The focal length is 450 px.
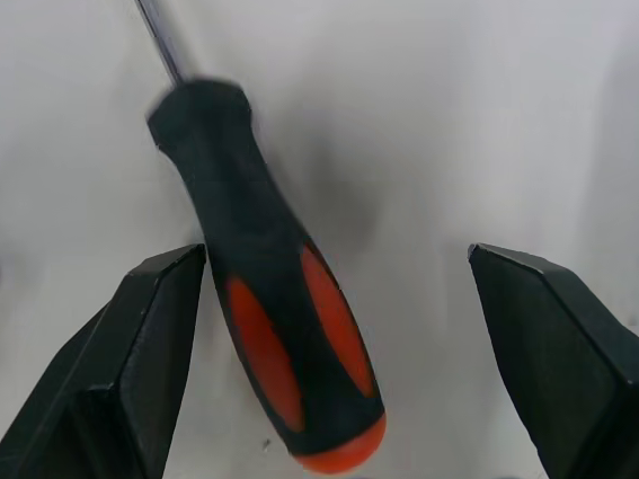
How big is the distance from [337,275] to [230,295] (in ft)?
0.090

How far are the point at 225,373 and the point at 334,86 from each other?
77mm

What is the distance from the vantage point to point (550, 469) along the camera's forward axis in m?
0.075

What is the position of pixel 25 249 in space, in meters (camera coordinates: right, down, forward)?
(-0.067, 0.002, 0.099)

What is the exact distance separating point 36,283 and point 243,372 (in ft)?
0.168

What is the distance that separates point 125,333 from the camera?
65 millimetres

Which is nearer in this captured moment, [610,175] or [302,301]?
[302,301]

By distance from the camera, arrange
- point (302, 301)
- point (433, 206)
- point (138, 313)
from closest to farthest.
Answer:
1. point (138, 313)
2. point (302, 301)
3. point (433, 206)

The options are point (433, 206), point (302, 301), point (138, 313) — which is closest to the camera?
point (138, 313)

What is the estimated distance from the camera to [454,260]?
116mm

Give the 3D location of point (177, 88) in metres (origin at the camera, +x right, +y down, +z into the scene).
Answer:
(-0.031, -0.034, 0.098)

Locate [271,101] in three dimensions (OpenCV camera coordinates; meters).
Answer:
(-0.012, -0.035, 0.114)

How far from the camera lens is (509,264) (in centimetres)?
8.8

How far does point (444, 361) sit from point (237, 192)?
0.062 meters

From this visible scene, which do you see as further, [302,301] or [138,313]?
[302,301]

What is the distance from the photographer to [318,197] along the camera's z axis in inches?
4.40

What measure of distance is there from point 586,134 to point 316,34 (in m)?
0.084

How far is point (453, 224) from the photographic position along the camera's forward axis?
118 mm

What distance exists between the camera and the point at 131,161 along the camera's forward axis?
0.104 metres

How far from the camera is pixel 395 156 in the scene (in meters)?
0.119

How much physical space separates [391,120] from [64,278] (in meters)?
0.090

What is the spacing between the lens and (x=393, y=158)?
0.388 feet

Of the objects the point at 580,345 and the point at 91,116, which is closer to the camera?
the point at 580,345
